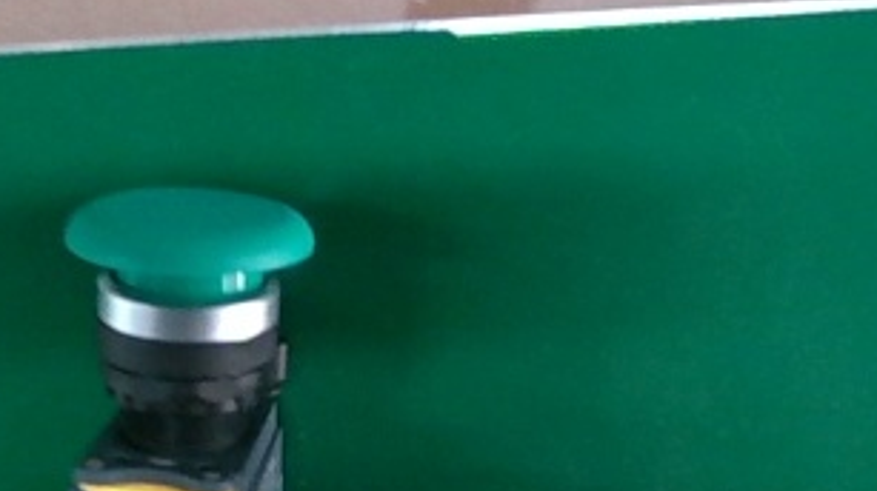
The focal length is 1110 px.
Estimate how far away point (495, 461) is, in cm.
19.7
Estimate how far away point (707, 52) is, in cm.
18.5
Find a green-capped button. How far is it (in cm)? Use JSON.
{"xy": [184, 246], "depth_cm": 16.1}
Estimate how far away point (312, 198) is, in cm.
19.1
